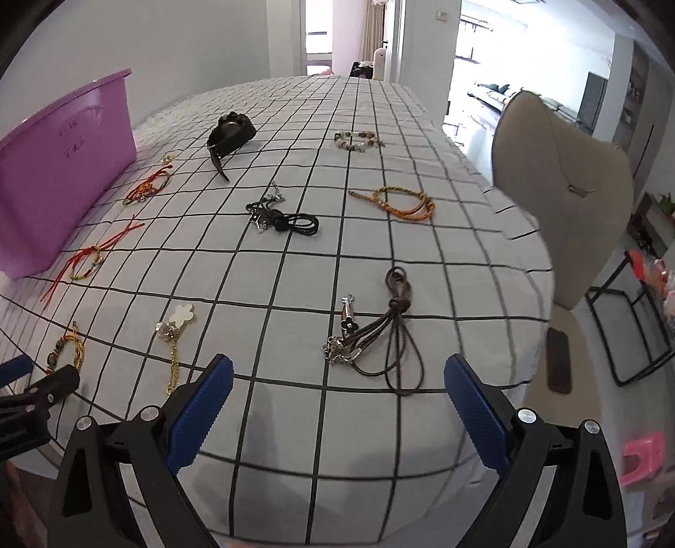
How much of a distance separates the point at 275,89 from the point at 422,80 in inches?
65.29

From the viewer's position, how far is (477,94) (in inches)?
174.76

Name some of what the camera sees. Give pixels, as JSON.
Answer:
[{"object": "beige chair", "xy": [559, 176]}, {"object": "brown cord necklace", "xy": [381, 328]}, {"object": "gold flower chain", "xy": [174, 341]}]

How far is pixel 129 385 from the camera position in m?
0.121

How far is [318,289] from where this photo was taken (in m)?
0.173

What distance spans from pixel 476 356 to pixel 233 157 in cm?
35.1

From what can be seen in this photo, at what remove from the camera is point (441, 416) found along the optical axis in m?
0.119

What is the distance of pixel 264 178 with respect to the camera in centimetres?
27.0

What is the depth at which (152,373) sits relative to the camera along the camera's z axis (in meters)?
0.128

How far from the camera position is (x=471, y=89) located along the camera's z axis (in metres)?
4.599

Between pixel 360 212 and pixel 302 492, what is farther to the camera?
pixel 360 212

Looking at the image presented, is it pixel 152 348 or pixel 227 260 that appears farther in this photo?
pixel 227 260

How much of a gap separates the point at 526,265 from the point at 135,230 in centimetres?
37.7

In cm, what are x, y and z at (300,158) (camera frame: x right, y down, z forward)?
(-4.5, -14.1, 30.3)

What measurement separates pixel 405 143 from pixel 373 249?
0.244 metres

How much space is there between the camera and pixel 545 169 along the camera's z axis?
0.385 m

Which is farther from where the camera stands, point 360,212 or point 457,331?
point 360,212

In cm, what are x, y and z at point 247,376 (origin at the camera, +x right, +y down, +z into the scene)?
(-4.9, 5.5, 13.3)
